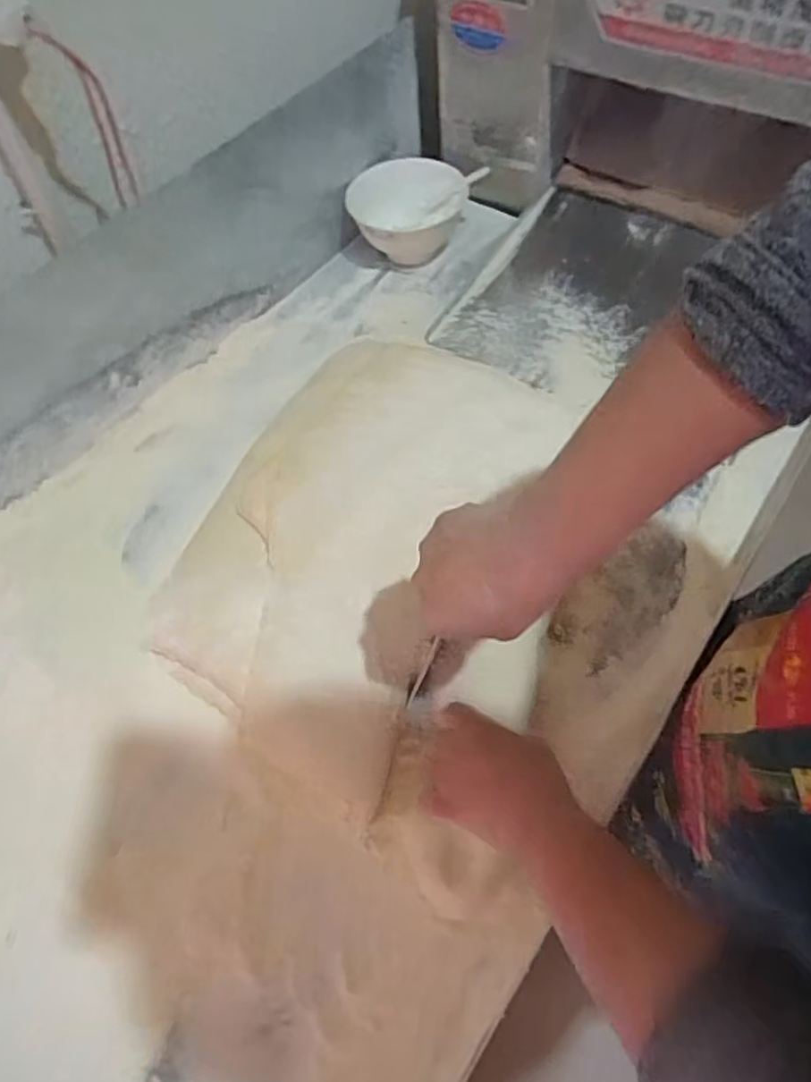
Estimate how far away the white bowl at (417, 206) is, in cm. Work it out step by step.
Opposite edges: (344, 199), (468, 199)
Physical size ~ 15.5 cm
Size in the image = 468 - 344 = 124 px
Focal length ~ 660 px
Distance = focal length * physical size / size in the image = 660 * 15.5 / 124 = 82.5 cm
